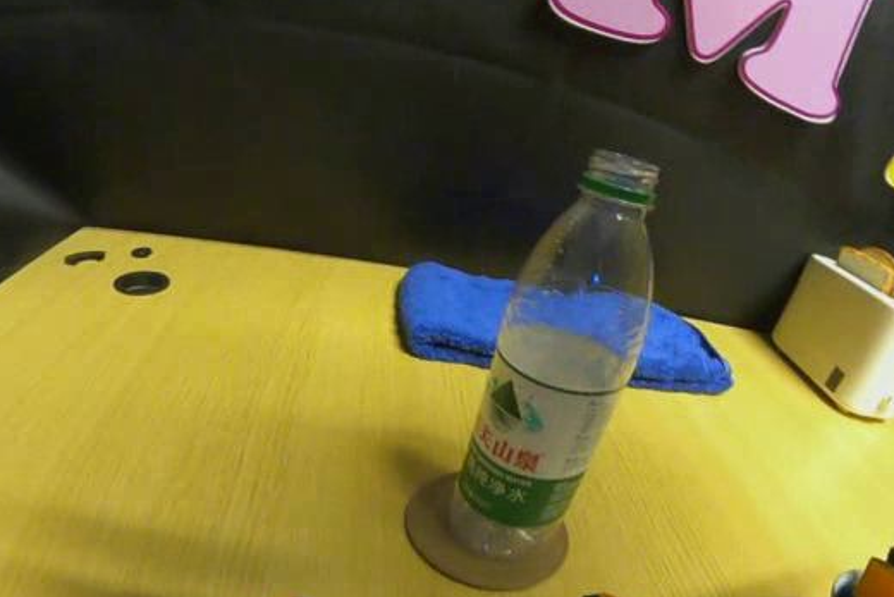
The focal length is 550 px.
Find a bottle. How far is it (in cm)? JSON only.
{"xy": [571, 326], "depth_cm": 19.3}
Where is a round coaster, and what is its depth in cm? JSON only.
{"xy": [480, 570], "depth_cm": 25.1}
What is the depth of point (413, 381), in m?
0.399
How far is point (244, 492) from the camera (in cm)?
26.5
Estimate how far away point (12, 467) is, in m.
0.223
